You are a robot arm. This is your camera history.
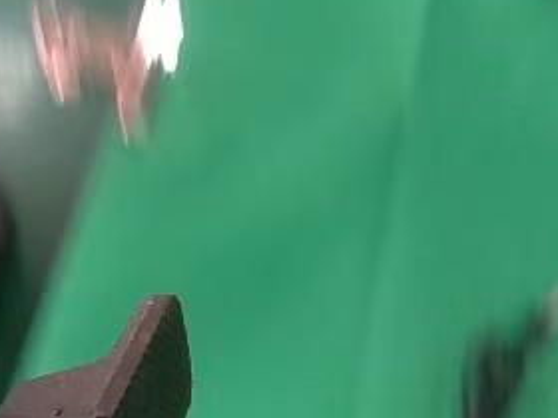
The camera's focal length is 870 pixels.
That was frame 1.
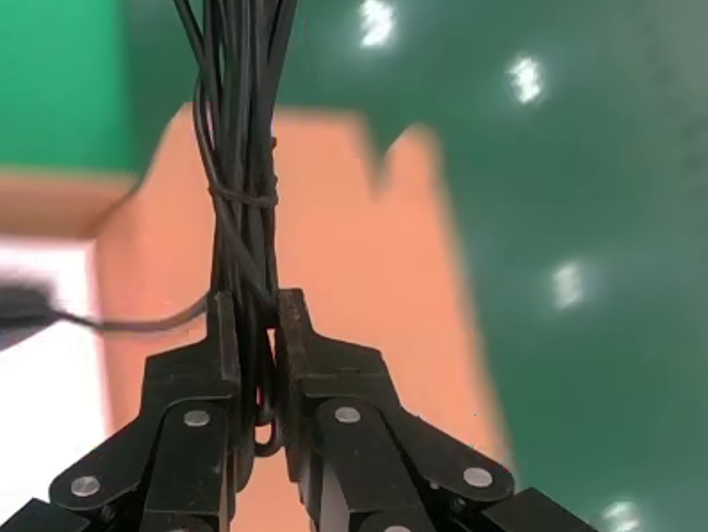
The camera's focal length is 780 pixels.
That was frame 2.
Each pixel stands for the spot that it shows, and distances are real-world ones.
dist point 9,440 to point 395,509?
29.8 cm.
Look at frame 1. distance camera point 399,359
41.7 cm.
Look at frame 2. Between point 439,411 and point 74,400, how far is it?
19.3 cm.
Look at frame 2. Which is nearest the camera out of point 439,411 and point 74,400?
Point 74,400.
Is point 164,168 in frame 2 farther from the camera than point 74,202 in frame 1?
No.
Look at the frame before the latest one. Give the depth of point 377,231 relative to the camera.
43.9 cm.
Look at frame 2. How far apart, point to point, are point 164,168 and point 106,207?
3.8 cm.
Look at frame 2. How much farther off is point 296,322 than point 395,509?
5.3 cm.
